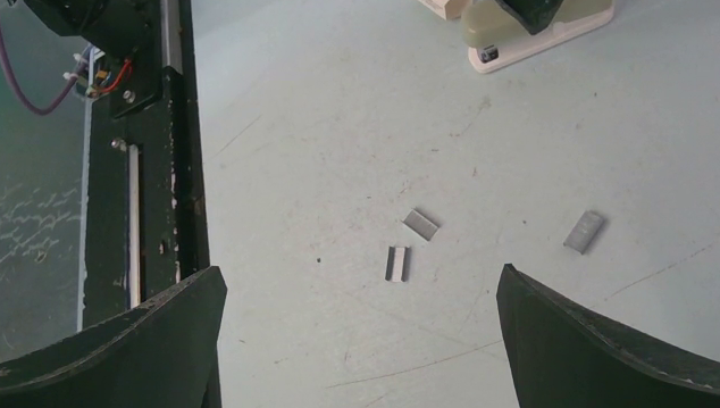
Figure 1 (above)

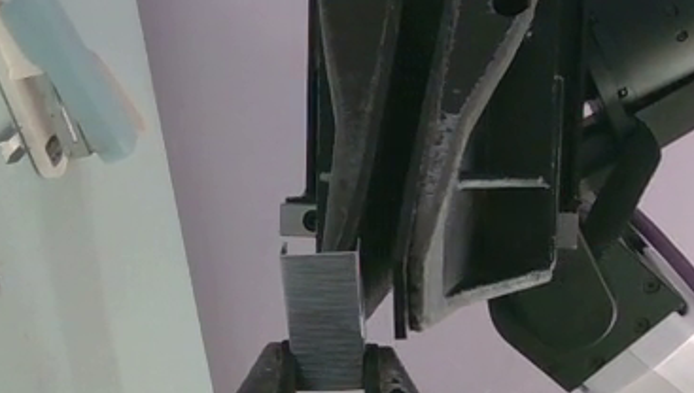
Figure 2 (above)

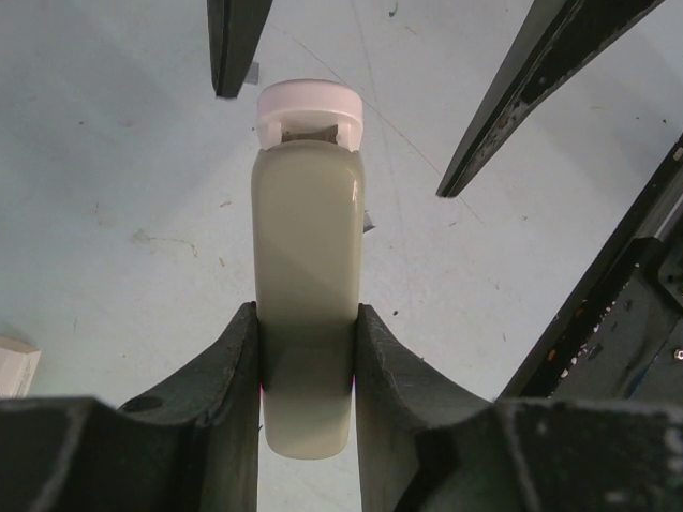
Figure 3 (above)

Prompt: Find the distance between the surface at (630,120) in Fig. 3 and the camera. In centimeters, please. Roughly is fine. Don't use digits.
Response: Forty centimetres

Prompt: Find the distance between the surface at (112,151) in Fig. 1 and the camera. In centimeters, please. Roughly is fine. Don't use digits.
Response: Fifty-four centimetres

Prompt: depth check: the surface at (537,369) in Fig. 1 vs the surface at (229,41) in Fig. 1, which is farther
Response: The surface at (229,41) in Fig. 1

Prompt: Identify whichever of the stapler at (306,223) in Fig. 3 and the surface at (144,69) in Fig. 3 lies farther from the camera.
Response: The surface at (144,69) in Fig. 3

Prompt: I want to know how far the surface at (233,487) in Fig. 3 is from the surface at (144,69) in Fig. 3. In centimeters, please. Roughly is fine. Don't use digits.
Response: Twenty-eight centimetres

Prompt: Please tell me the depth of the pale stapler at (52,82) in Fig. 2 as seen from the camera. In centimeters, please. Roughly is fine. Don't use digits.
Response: Forty-five centimetres

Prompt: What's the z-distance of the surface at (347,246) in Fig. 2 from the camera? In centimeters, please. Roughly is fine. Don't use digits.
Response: Fourteen centimetres

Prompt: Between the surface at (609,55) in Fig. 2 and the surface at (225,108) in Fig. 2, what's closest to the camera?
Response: The surface at (609,55) in Fig. 2

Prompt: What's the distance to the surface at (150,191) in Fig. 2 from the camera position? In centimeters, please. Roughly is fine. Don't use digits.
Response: Sixty-five centimetres

